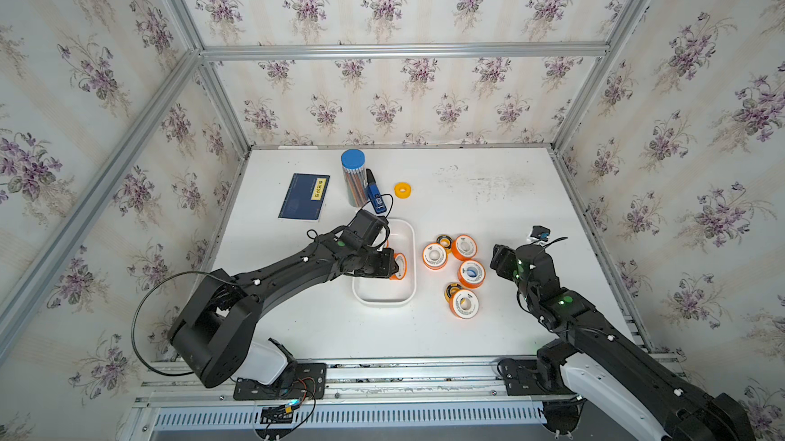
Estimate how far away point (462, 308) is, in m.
0.832
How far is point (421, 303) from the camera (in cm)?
86.6
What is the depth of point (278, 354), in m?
0.620
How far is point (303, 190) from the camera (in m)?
1.091
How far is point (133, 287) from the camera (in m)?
0.745
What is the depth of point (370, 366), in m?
0.779
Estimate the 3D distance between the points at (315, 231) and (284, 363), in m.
0.265
